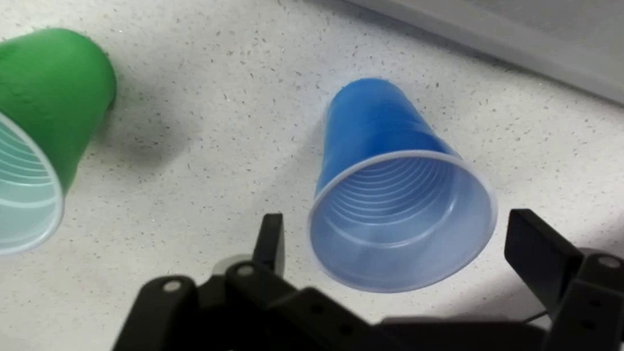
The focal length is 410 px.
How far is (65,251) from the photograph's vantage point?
14.39 inches

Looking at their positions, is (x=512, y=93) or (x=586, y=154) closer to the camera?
(x=512, y=93)

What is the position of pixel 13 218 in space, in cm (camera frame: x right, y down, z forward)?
(-15.4, 2.2, 21.6)

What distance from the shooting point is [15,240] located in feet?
0.668

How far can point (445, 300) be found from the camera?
0.413m

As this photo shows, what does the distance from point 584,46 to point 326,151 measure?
18.3 centimetres

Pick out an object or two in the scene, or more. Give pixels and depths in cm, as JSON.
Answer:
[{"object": "tapered blue plastic cup", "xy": [397, 199], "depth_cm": 26.6}, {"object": "speckled white countertop", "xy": [234, 122], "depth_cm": 29.6}]

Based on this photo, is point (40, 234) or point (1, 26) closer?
point (40, 234)

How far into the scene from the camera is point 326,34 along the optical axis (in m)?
0.261

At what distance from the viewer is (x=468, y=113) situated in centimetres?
29.5

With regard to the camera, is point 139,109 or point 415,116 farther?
point 139,109

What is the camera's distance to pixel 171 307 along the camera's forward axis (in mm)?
98

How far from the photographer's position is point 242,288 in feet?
0.342

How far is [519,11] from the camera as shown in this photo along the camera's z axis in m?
0.252

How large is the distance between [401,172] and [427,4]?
0.341 ft

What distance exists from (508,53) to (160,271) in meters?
0.331

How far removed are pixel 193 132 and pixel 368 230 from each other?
5.68 inches

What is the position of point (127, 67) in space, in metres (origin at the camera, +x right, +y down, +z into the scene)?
(-0.119, -0.070, 0.271)
